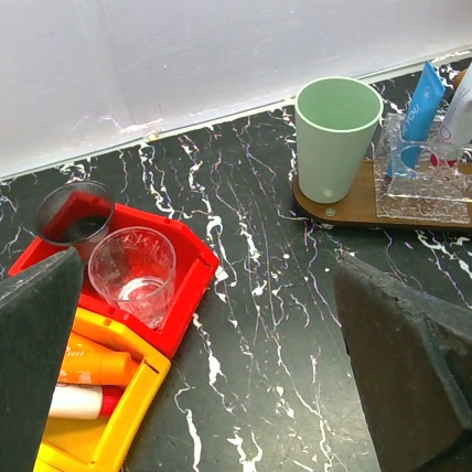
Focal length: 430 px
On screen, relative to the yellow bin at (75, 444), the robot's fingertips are higher.
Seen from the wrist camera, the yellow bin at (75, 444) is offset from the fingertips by 12.3 cm to the left.
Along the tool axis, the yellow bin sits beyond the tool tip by 0.7 cm.
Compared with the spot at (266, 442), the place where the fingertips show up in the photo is higher.
